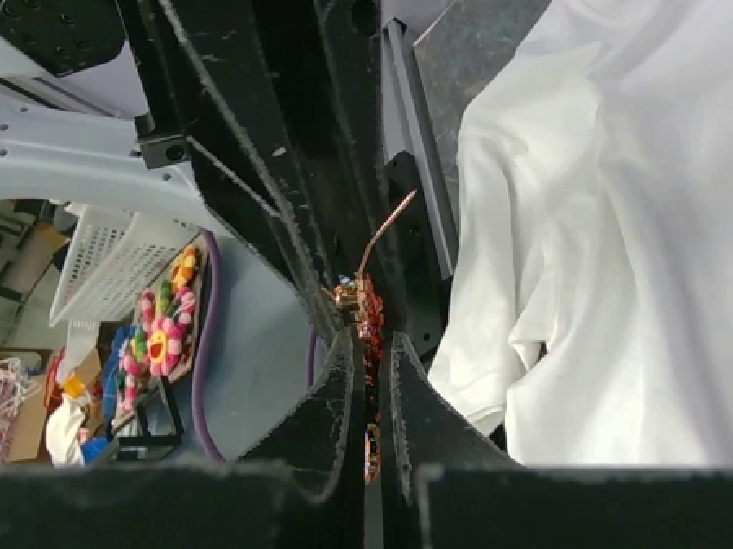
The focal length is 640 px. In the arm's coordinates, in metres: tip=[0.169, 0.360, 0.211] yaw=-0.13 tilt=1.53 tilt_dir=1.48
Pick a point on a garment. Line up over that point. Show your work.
Garment: at (680, 295)
Spot straight below the gripper: (729, 503)
Gap right in the image ≈ 0.010 m (measured in the arm's xy plane; from this camera angle, the point appears left of the landing spot)
Gap up in the image ≈ 0.092 m
Image right, in the arm's axes = (cos(yaw), sin(yaw)) = (cos(-0.13), sin(-0.13)) = (0.992, -0.130)
Image up, in the arm's axes = (-sin(yaw), cos(yaw)) = (0.130, 0.992)
Move = gap right × image right + gap up × image up = 0.010 × (0.992, -0.130) + 0.092 × (0.130, 0.992) = (0.022, 0.090) m
New position = tip + move = (0.169, 0.360) + (0.022, 0.090) = (0.191, 0.450) m
Length of the move = √(0.022² + 0.090²) = 0.093 m
Lined up before the move (within 0.02 m)? 0.093 ≥ 0.02, so no
